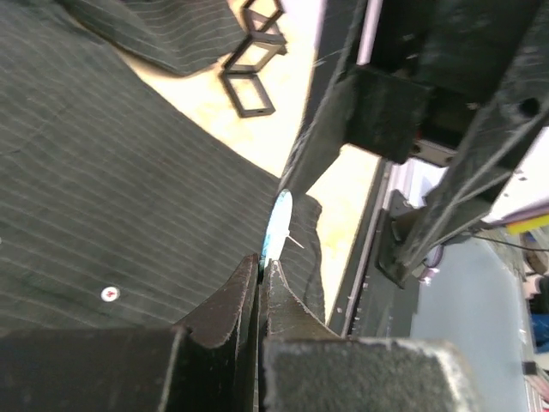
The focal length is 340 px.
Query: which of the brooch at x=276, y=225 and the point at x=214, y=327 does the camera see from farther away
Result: the brooch at x=276, y=225
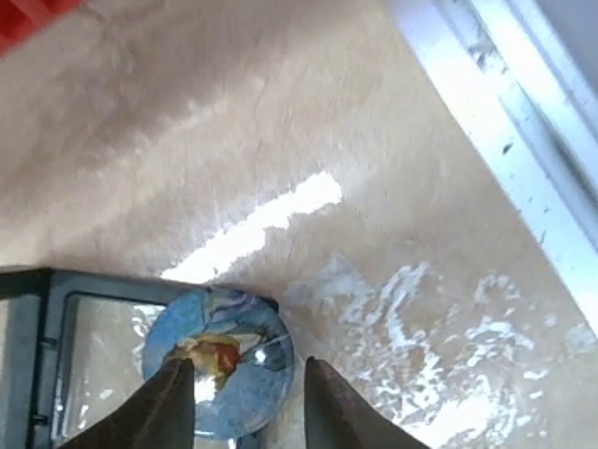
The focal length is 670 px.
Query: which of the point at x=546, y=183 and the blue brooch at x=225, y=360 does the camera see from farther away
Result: the point at x=546, y=183
